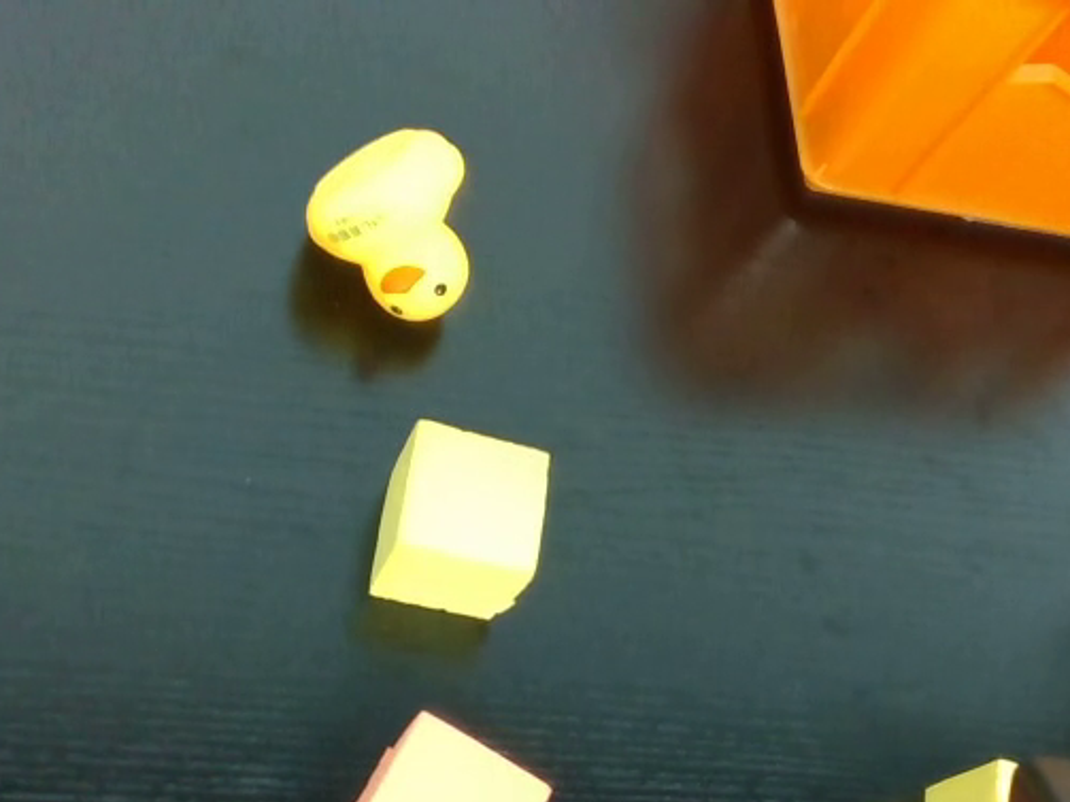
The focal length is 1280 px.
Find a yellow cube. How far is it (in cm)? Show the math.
Position in the image: (460, 526)
Endpoints: (445, 609), (481, 436)
Size in pixels = √((481 - 445)² + (609 - 436)²) = 177 px
Real size ≈ 4.8 cm
Distance = focal length × real size / size in pixels = 1280 × 4.8 / 177 = 34.7 cm
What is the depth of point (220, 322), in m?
0.364
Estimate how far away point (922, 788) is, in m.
0.384
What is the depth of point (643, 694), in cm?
36.3
